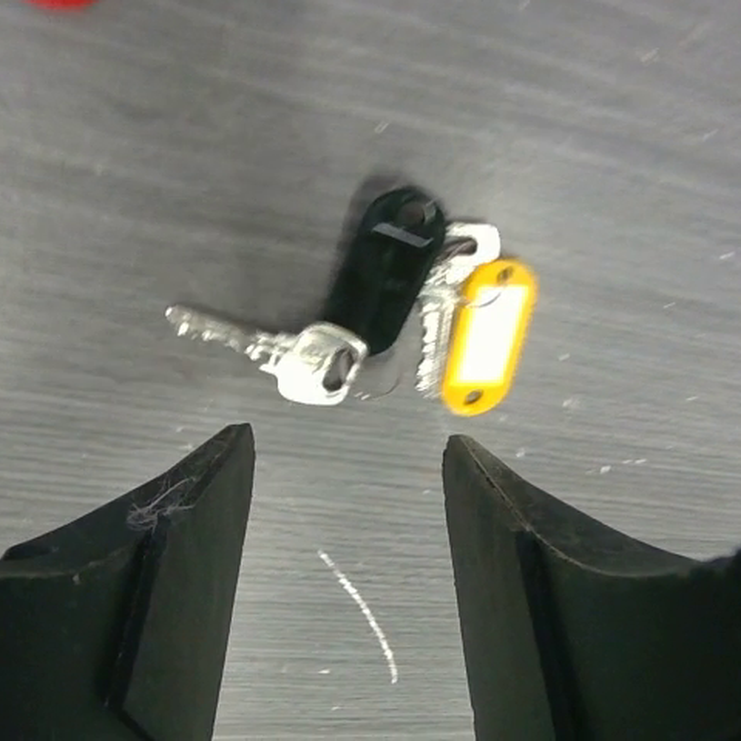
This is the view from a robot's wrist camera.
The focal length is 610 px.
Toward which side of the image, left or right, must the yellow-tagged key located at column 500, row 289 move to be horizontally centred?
left
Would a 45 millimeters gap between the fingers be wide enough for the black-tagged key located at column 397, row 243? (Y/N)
Y
